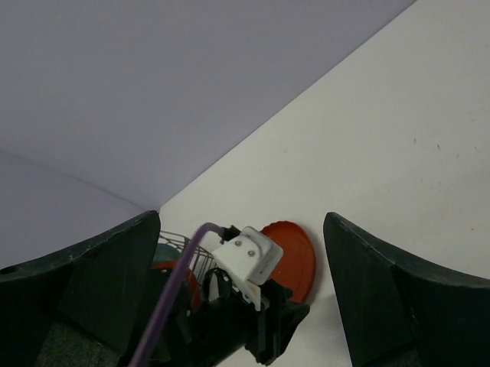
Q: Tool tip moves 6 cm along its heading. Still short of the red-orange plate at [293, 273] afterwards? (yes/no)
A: yes
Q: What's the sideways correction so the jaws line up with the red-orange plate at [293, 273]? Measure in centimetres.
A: 7.3 cm right
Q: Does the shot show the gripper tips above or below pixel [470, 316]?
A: above
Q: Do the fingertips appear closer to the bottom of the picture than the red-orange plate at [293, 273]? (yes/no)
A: no
